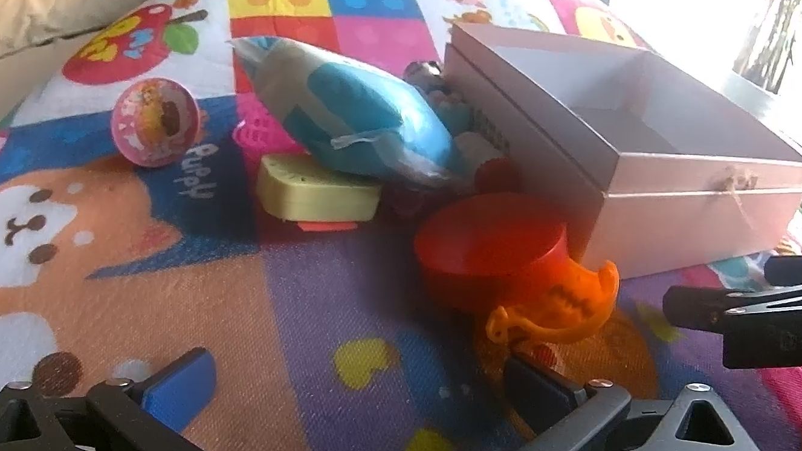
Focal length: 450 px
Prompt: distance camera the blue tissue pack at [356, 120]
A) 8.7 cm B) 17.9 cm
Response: B)

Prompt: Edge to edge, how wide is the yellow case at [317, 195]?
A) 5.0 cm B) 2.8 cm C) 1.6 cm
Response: B)

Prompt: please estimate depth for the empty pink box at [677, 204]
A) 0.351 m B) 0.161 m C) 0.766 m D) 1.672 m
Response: B)

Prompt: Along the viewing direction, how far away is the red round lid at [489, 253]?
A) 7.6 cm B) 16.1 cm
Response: B)

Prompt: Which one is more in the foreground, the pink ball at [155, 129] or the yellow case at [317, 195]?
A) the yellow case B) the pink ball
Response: A)

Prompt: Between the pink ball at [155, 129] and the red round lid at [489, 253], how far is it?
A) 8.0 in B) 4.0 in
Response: A)

